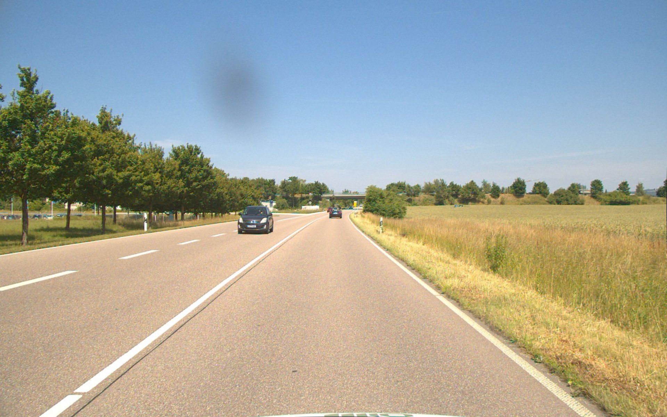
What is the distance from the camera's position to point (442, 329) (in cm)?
713

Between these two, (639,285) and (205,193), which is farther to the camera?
(205,193)

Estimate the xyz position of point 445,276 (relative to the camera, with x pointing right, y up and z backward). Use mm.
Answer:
(2254, -1429, -11842)

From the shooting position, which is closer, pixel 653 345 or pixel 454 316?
pixel 653 345

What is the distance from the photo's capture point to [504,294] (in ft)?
30.4

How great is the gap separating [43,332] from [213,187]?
5345 centimetres

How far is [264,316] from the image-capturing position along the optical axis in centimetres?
795

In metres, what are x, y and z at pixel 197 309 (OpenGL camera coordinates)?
(-2.07, -1.46, -8.23)

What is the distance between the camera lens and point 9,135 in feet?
88.5

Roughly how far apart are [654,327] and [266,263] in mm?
9637

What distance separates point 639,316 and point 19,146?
94.0ft

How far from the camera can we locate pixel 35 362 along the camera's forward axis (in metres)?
5.52

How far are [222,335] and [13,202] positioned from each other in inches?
1270

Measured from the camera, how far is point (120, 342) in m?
6.20

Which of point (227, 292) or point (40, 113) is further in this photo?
point (40, 113)

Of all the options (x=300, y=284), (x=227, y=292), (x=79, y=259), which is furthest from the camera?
(x=79, y=259)

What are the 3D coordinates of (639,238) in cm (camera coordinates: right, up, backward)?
(1034, -111, -1927)

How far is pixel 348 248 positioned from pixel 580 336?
48.0ft

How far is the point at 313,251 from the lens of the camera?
1910 cm

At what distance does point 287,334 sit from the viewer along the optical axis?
22.2 ft

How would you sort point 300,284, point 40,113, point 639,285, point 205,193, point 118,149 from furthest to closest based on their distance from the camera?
1. point 205,193
2. point 118,149
3. point 40,113
4. point 300,284
5. point 639,285

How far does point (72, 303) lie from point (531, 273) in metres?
9.07

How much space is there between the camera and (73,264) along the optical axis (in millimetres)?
14339
